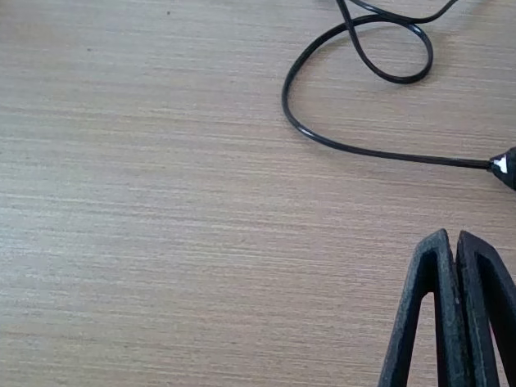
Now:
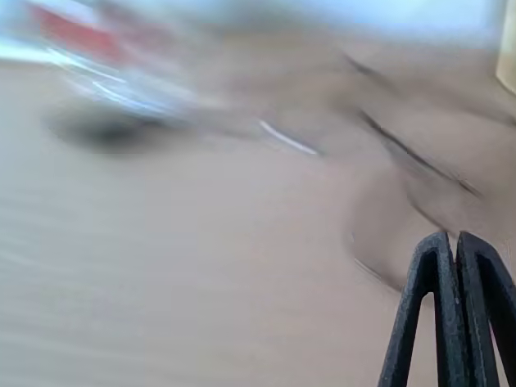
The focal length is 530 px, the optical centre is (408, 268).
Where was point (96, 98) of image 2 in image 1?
out of view
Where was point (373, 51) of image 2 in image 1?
out of view
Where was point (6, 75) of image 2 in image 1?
out of view
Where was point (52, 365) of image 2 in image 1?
out of view
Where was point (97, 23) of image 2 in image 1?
out of view
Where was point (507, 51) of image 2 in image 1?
out of view
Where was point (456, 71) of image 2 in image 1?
out of view
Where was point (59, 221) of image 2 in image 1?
out of view
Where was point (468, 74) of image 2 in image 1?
out of view
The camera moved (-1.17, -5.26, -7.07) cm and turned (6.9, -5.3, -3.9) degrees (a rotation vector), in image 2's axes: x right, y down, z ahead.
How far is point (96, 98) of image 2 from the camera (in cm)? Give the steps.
Same point in image 1: out of view, so can't triangulate
Depth by eye: about 52.4 cm
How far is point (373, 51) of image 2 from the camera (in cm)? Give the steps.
Same point in image 1: out of view, so can't triangulate
Depth by eye: about 55.9 cm
